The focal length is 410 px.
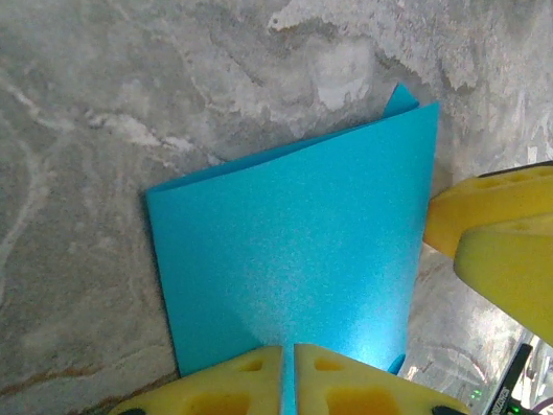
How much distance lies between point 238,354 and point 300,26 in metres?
0.068

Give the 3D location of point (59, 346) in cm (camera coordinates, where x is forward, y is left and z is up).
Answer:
(5.8, 3.1, -2.0)

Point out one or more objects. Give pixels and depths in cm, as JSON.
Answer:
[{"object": "paper", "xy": [296, 238], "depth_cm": 8.9}]

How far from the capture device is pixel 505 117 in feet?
0.674

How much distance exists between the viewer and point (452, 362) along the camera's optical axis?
8.76 inches

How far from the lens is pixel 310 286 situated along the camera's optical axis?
9.7 cm

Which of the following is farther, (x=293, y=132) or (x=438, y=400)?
(x=293, y=132)

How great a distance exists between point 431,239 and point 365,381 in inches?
3.63

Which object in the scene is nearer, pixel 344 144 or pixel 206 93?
pixel 206 93

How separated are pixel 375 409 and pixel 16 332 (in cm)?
5.7

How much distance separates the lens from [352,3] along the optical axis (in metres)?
0.094

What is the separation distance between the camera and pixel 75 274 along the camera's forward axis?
2.29 inches

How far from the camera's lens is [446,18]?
132mm

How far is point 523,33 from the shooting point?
0.200m

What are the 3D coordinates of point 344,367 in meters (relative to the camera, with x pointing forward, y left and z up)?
(0.076, -0.013, -0.030)

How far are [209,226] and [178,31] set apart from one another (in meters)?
0.031

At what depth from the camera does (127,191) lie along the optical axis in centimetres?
6.2

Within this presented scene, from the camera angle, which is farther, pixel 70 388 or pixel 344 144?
pixel 344 144
